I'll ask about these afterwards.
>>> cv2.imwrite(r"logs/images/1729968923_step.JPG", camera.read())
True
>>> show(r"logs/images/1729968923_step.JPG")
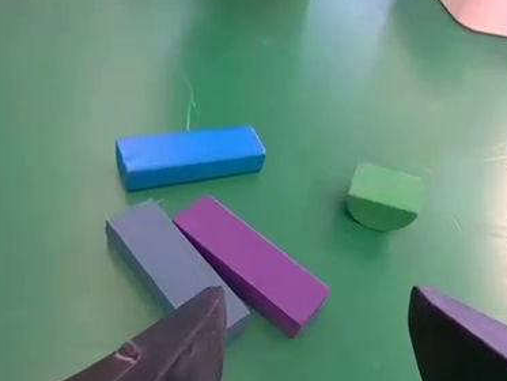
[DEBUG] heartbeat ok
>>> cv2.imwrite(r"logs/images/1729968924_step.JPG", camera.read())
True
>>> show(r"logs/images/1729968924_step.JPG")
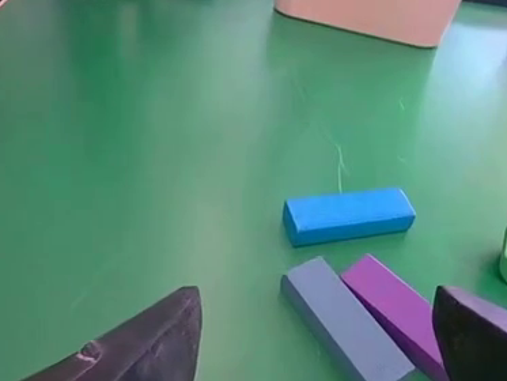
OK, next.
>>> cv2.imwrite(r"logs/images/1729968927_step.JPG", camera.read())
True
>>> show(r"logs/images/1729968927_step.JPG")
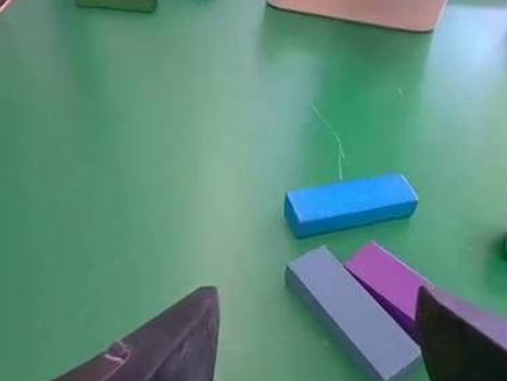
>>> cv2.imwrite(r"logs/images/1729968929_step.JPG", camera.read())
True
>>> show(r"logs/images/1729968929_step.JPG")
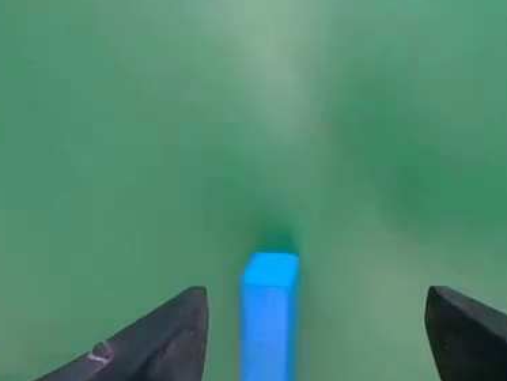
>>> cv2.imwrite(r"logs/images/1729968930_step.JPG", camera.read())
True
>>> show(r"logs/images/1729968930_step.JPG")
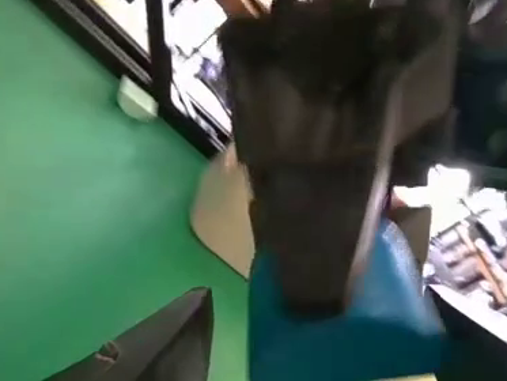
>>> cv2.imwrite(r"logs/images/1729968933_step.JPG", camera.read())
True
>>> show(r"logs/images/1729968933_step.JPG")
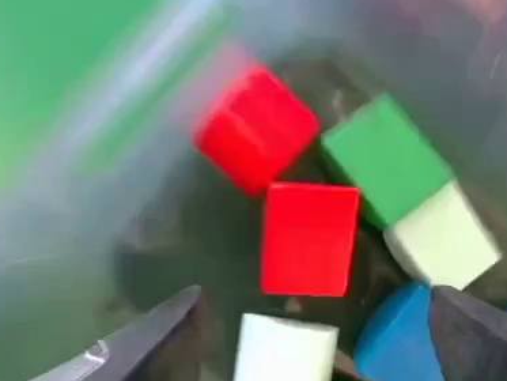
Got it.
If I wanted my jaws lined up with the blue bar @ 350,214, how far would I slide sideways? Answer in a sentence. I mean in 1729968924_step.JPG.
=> It's 1 inch to the right.
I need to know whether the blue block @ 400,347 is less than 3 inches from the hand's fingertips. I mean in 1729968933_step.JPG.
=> yes
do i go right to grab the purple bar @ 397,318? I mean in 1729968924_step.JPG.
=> yes
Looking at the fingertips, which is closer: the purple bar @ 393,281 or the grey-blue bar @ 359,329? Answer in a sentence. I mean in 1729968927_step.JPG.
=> It would be the grey-blue bar.
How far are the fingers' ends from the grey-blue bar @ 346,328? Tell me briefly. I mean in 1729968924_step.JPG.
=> roughly 4 inches
